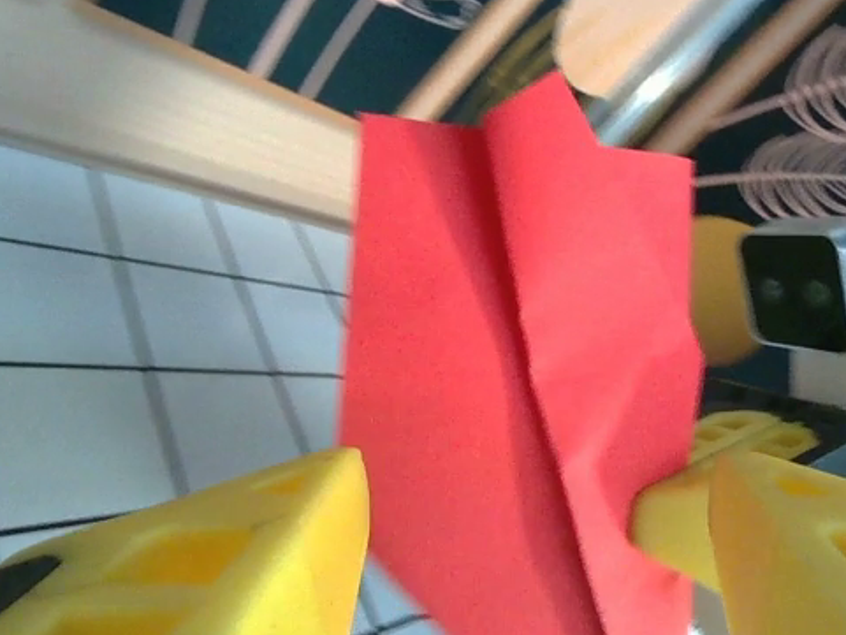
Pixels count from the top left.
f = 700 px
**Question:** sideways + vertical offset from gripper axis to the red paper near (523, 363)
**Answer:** left 0.3 centimeters, down 3.3 centimeters

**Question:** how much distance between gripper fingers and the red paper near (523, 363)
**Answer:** 7.8 centimeters

